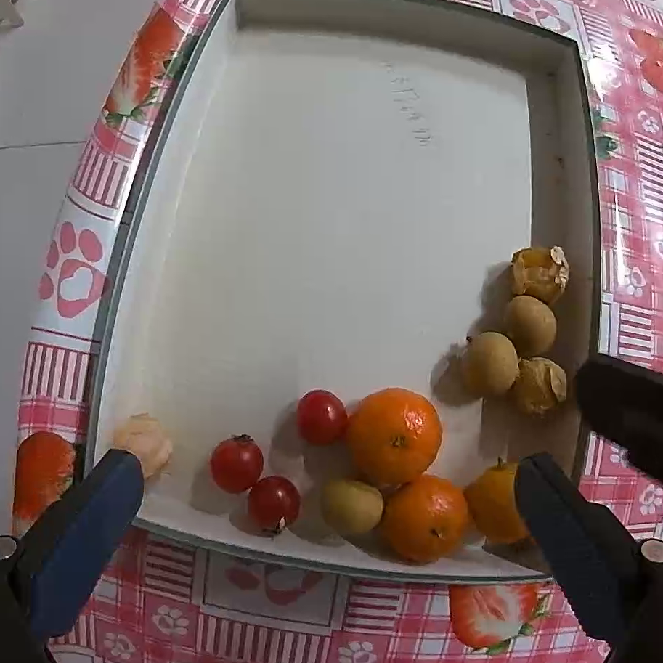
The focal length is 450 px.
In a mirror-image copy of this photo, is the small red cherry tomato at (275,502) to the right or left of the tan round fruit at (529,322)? right
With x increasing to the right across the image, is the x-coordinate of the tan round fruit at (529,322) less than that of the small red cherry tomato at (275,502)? no
